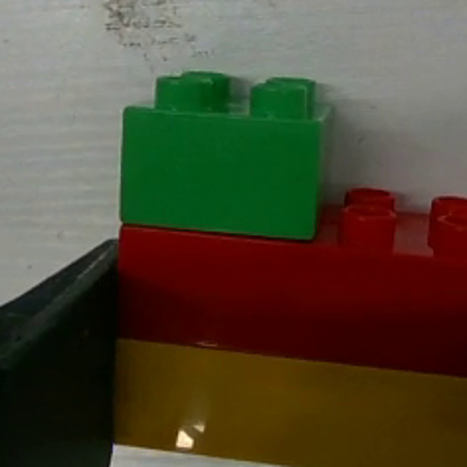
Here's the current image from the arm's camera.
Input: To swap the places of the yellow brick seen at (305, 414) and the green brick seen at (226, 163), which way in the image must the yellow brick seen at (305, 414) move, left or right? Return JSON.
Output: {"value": "left"}
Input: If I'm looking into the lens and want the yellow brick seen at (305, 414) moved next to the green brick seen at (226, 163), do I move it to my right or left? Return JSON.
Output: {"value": "right"}
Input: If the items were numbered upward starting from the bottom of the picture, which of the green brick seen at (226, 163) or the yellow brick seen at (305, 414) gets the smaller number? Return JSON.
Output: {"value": "the yellow brick"}
